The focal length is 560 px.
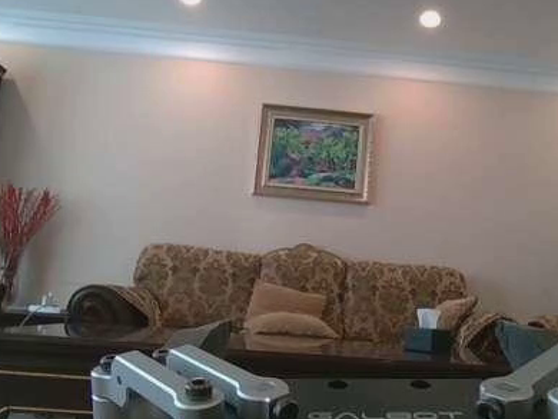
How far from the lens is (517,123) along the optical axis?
385.7 centimetres

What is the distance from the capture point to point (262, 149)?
151.91 inches

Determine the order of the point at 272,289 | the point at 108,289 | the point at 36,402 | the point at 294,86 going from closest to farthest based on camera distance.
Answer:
the point at 36,402
the point at 108,289
the point at 272,289
the point at 294,86

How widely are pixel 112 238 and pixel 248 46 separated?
1.615 meters

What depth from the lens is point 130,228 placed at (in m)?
3.795

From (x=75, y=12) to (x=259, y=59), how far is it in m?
1.295

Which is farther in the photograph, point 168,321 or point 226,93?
point 226,93

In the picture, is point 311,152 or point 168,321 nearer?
point 168,321

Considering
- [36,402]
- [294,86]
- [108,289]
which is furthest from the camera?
[294,86]

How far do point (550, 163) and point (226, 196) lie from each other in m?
2.283

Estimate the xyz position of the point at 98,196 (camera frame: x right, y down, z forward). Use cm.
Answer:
(-118.6, -8.6, 384.0)

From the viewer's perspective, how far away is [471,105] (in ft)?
12.771

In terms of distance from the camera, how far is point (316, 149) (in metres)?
3.844

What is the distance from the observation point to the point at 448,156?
3.827 metres

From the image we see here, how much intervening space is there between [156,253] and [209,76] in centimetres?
132.7

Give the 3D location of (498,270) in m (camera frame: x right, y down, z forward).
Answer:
(1.490, 0.420, 3.670)

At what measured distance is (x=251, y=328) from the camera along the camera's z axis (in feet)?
8.815

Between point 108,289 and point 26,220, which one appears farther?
point 26,220

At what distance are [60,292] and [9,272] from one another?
12.53 inches

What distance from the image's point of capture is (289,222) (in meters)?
3.778

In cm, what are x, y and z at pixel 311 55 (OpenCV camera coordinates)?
(23.4, -110.3, 397.8)

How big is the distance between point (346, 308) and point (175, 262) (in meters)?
1.068

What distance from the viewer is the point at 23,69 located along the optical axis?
401.4cm
